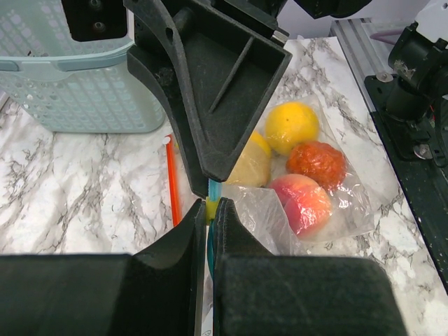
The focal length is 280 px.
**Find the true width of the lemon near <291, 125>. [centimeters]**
Best guess: 7.8 centimeters.

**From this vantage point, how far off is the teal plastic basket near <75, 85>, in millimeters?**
That's 381 millimeters.

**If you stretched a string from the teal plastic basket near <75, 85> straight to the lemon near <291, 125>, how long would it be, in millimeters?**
About 308 millimeters.

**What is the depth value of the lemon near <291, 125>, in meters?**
Its depth is about 0.384 meters.

